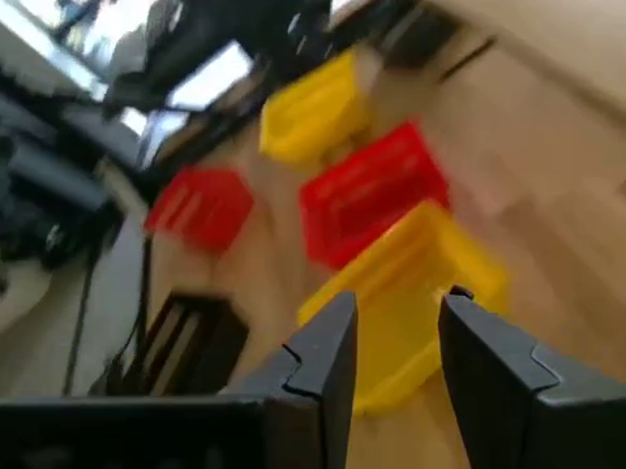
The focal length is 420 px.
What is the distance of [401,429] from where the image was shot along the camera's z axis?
12.81 inches

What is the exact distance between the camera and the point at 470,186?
412 millimetres

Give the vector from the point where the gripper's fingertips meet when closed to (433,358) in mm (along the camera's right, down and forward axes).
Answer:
(68, 74, 200)

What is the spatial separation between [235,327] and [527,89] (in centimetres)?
41.1

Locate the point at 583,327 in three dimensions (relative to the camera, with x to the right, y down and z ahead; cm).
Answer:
(19.8, 6.8, 28.8)

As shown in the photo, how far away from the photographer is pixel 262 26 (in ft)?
2.258

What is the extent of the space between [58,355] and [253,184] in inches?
64.57

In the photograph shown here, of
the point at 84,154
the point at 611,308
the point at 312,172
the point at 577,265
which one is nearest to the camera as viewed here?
the point at 611,308

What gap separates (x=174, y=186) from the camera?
0.659m

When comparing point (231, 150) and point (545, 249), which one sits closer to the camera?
point (545, 249)

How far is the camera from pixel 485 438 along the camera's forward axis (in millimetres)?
73

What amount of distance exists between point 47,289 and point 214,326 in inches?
86.08

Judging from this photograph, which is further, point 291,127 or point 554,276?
point 291,127

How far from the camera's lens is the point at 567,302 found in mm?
302

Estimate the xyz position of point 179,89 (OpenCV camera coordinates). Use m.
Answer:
(-0.314, -0.346, 1.039)

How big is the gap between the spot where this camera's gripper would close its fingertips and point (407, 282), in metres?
0.289

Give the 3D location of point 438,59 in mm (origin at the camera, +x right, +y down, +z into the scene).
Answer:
(171, -238, 556)

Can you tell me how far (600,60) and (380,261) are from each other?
314 millimetres

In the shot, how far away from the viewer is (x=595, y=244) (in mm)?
313

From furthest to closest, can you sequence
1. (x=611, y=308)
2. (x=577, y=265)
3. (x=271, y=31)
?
1. (x=271, y=31)
2. (x=577, y=265)
3. (x=611, y=308)

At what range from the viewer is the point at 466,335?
0.081 m

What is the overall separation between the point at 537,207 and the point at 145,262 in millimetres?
576

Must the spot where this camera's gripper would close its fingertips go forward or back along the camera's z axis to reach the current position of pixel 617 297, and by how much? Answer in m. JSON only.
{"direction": "forward", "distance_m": 0.177}

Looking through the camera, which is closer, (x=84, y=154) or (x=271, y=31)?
(x=271, y=31)

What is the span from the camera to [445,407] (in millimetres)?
315

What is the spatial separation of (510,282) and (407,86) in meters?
0.331

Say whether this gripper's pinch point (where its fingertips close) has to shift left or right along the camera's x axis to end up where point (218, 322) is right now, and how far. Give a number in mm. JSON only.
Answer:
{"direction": "left", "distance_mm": 120}
